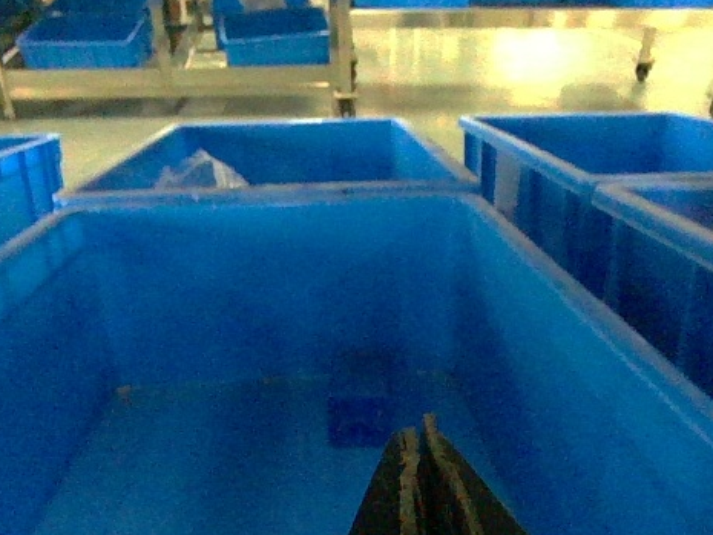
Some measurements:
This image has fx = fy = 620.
Find the depth of the large empty blue plastic bin at (x=40, y=267).
39.9 cm
Tell which is farther away: the surface at (x=74, y=495) or the surface at (x=595, y=380).
the surface at (x=74, y=495)
For the surface at (x=32, y=285) and the surface at (x=597, y=190), which is farther from the camera?
the surface at (x=597, y=190)
So how far away from us is the surface at (x=302, y=503) in this picture?
38.6 cm
What's the camera depth reading for the surface at (x=321, y=449)?
43.2 cm
